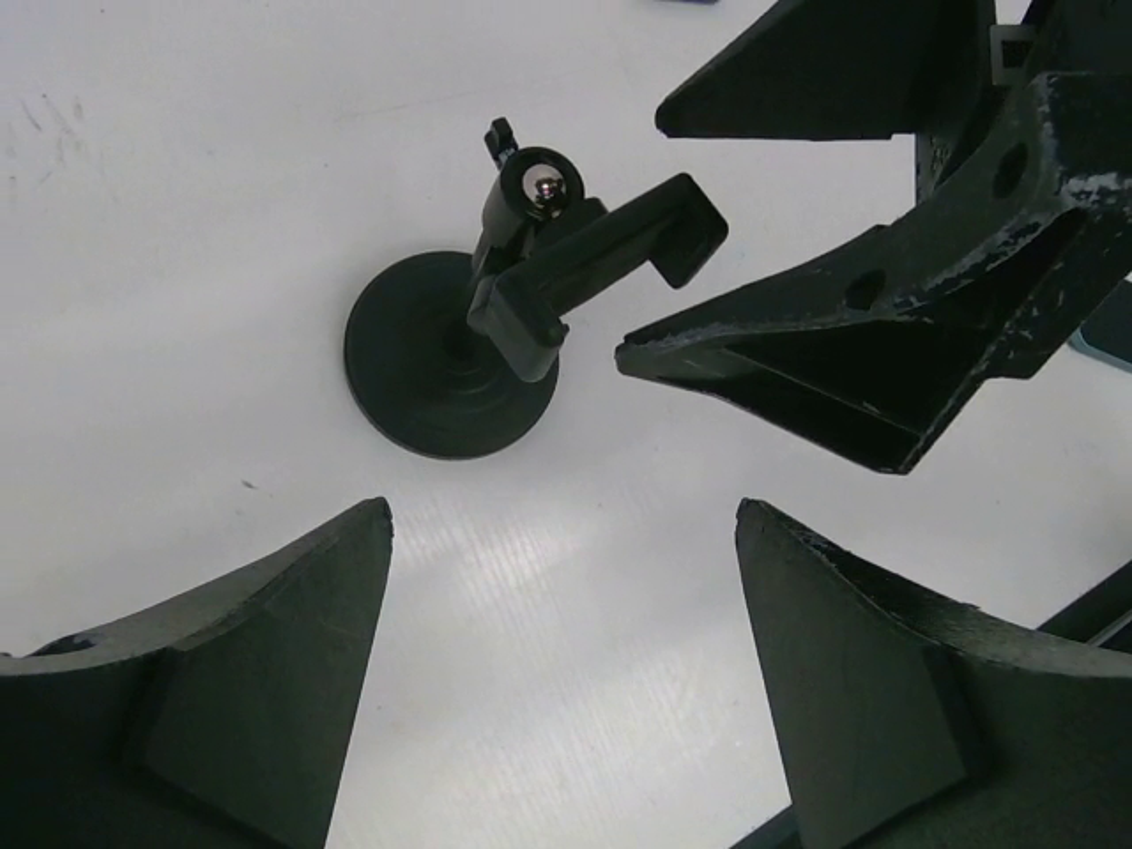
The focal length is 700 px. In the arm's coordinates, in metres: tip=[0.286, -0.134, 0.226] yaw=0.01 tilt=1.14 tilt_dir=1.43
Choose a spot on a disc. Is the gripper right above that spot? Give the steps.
Disc: pixel (434, 384)
Going straight down, the gripper lands at: (435, 563)
Offset right in the picture ≈ -0.006 m
Offset up in the picture ≈ 0.088 m
Picture right, in the arm's axes = (cos(yaw), sin(yaw)) = (cos(0.01), sin(0.01)) = (1.000, 0.010)
Picture up, in the arm's axes = (-sin(yaw), cos(yaw)) = (-0.010, 1.000)
Move = offset right × picture right + offset up × picture up = -0.006 × (1.000, 0.010) + 0.088 × (-0.010, 1.000) = (-0.007, 0.088) m
Goal = tip + move = (0.286, -0.134) + (-0.007, 0.088) = (0.279, -0.046) m
Length of the move = √((-0.007)² + 0.088²) = 0.088 m
Lined up (within 0.02 m)? 0.088 ≥ 0.02, so no
